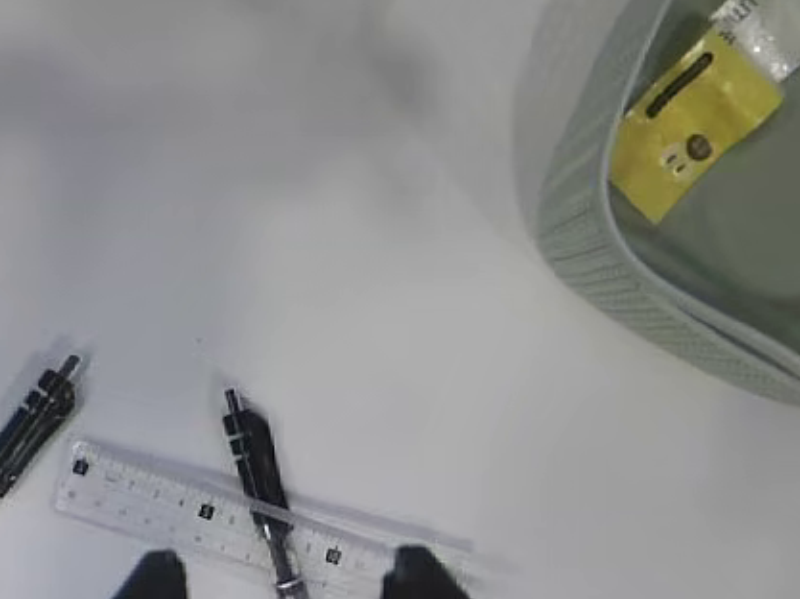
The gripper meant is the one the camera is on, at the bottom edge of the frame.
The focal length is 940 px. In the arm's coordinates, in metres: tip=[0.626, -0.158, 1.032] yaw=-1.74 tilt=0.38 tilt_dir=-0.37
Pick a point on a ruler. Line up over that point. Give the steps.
Ruler: pixel (152, 500)
Where the gripper would land: (217, 412)
Gap right in the picture ≈ -0.025 m
Gap up in the picture ≈ -0.033 m
Picture right, in the arm's axes = (cos(yaw), sin(yaw)) = (cos(-1.74), sin(-1.74)) = (-0.168, -0.986)
Picture up, in the arm's axes = (-sin(yaw), cos(yaw)) = (0.986, -0.168)
Move = gap right × picture right + gap up × picture up = -0.025 × (-0.168, -0.986) + (-0.033) × (0.986, -0.168) = (-0.028, 0.030) m
New position = tip + move = (0.626, -0.158) + (-0.028, 0.030) = (0.598, -0.128) m
Length of the move = √((-0.028)² + 0.030²) = 0.041 m
Lined up before moving (within 0.02 m)? 0.041 ≥ 0.02, so no
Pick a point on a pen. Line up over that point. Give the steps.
Pen: pixel (48, 404)
Where the gripper would land: (217, 412)
Gap right in the picture ≈ -0.062 m
Gap up in the picture ≈ 0.005 m
Picture right, in the arm's axes = (cos(yaw), sin(yaw)) = (cos(-1.74), sin(-1.74)) = (-0.168, -0.986)
Picture up, in the arm's axes = (-sin(yaw), cos(yaw)) = (0.986, -0.168)
Move = gap right × picture right + gap up × picture up = -0.062 × (-0.168, -0.986) + 0.005 × (0.986, -0.168) = (0.015, 0.060) m
New position = tip + move = (0.626, -0.158) + (0.015, 0.060) = (0.641, -0.098) m
Length of the move = √(0.015² + 0.060²) = 0.062 m
Lined up before moving (within 0.02 m)? 0.062 ≥ 0.02, so no
